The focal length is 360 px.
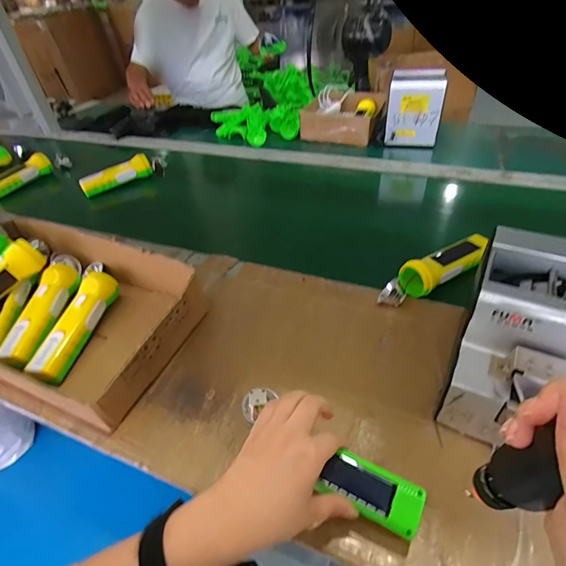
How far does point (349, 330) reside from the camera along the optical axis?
0.494m

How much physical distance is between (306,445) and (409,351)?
229 mm

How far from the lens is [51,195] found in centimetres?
99.8

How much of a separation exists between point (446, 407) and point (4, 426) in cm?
127.2

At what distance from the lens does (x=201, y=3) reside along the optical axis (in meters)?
1.489

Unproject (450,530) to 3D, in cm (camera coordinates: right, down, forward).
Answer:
(14.9, 21.9, 32.1)

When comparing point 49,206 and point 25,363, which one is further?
point 49,206

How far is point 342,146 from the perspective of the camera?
3.132 ft

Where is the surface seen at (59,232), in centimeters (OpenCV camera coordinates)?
(-36.4, -8.2, 59.1)

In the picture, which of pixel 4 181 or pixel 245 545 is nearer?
pixel 245 545

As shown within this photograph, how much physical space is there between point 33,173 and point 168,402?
2.670ft

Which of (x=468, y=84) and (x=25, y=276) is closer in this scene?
(x=25, y=276)

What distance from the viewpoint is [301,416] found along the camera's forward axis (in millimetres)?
318

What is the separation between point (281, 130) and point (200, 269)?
59.7cm

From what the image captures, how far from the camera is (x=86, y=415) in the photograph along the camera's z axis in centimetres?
43.6

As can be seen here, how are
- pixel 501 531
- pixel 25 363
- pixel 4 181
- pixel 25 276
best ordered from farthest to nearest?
pixel 4 181
pixel 25 276
pixel 25 363
pixel 501 531

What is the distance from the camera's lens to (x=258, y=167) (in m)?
1.804

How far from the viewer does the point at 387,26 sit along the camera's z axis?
3.627 feet

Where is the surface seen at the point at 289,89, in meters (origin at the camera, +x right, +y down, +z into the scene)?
(0.031, -0.956, 1.786)

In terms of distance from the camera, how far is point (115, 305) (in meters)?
0.556

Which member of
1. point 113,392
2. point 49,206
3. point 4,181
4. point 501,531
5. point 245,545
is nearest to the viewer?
point 245,545

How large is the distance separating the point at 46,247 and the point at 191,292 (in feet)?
1.036

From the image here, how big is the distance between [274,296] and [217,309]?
0.087 meters
